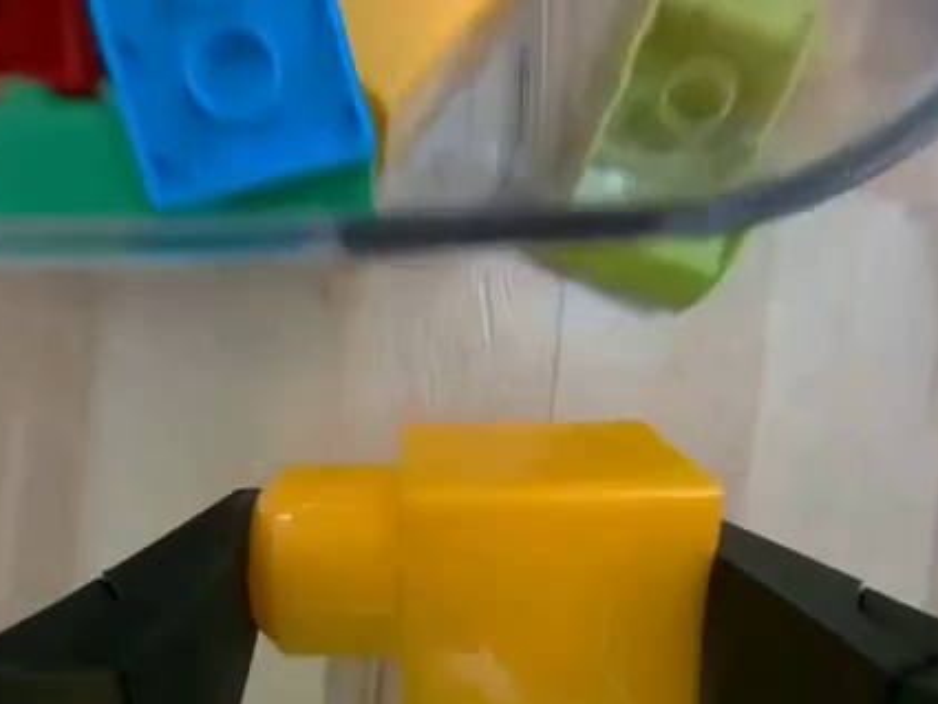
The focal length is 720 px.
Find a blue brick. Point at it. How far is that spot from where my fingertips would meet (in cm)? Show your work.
Where the fingertips would meet: at (459, 524), depth ~ 10.9 cm
Blue brick: at (246, 113), depth ~ 9.6 cm
Forward = object depth - fingertip depth = 9.6 - 10.9 = -1.3 cm
Right of the fingertips ~ -3.0 cm
Down from the fingertips ~ -5.7 cm
Straight-line distance = sqrt(forward**2 + right**2 + down**2) = sqrt((-1.3)**2 + (-3.0)**2 + (-5.7)**2) = 6.6 cm
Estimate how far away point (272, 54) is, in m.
0.096
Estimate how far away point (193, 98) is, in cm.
9.7
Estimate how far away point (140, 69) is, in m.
0.096
